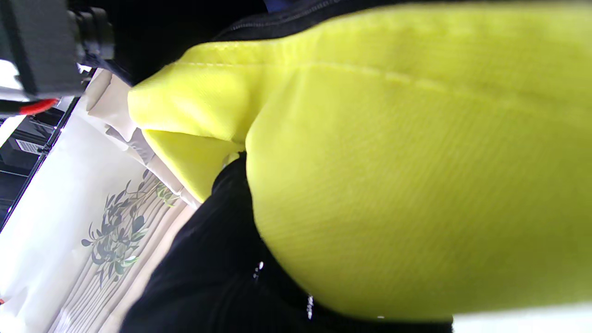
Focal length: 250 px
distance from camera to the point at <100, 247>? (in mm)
747
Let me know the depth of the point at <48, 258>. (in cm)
78.3
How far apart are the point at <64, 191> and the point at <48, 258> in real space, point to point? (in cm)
21.5
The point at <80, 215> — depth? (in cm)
80.2
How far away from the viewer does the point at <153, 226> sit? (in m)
0.718
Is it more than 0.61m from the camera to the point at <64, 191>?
yes
